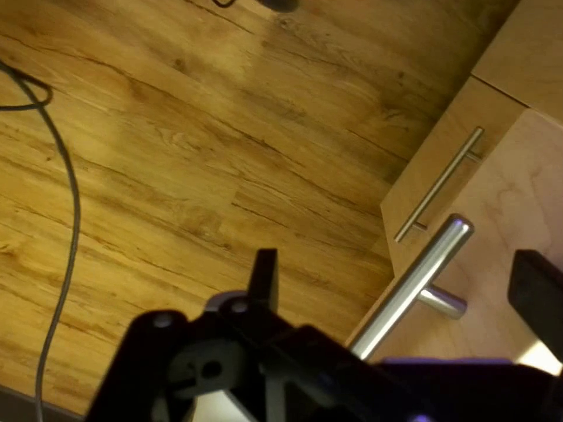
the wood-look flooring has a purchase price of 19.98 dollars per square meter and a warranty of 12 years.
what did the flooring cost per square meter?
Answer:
the flooring cost 19.98 dollars per square meter.
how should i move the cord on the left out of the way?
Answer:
lift it gently, don't yank it
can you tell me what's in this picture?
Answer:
it's a view down past a black gripper at light wood cabinet fronts with metal handles, and a wood-look floor with a dark cable on it.
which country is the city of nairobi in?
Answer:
nairobi is in kenya.
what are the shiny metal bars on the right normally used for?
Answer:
pulling drawers or cabinets open
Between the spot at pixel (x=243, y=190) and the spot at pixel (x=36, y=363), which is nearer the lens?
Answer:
The spot at pixel (x=243, y=190).
